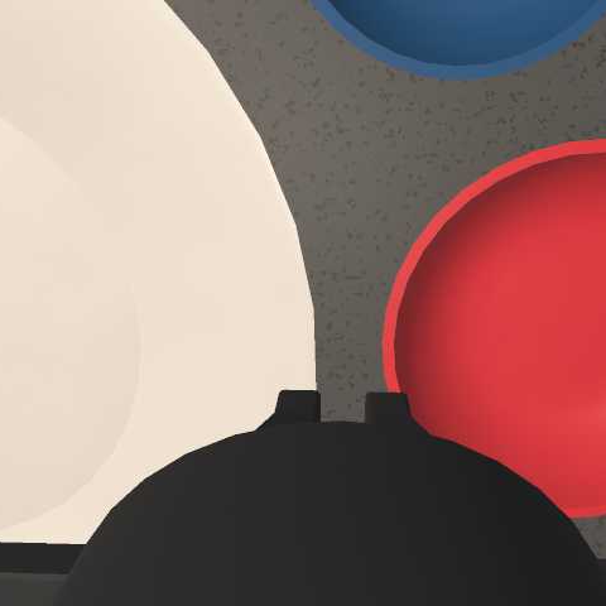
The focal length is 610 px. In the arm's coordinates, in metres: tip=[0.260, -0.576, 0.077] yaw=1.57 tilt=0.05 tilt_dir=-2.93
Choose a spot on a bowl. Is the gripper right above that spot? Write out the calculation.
Bowl: at (578, 322)
Where the gripper would land: (346, 329)
Error right in the image ≈ 0.065 m
Error up in the image ≈ 0.005 m
Image right, in the arm's axes = (cos(yaw), sin(yaw)) = (cos(1.57), sin(1.57)) = (0.001, 1.000)
Image up, in the arm's axes = (-sin(yaw), cos(yaw)) = (-1.000, 0.001)
Move = error right · image right + error up · image up = 0.065 · (0.001, 1.000) + 0.005 · (-1.000, 0.001) = (-0.005, 0.065) m
New position = tip + move = (0.260, -0.576) + (-0.005, 0.065) = (0.255, -0.511) m
Length of the move = √((-0.005)² + 0.065²) = 0.065 m
Lined up (within 0.02 m)? 0.065 ≥ 0.02, so no
